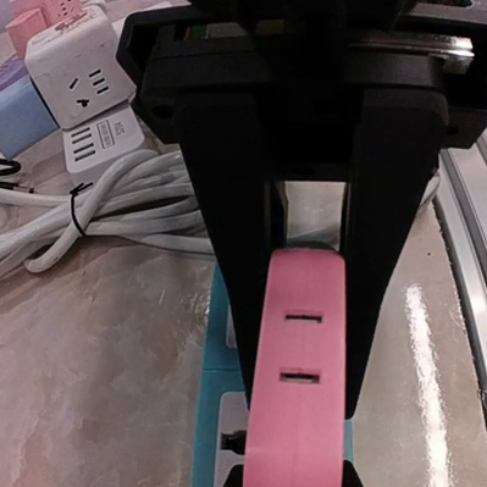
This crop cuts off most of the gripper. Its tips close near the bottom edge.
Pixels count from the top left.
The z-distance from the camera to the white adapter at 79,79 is 0.218 m.
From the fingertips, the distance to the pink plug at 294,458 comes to 0.034 m.
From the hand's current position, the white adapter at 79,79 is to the left.
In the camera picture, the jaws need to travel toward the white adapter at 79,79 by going up.
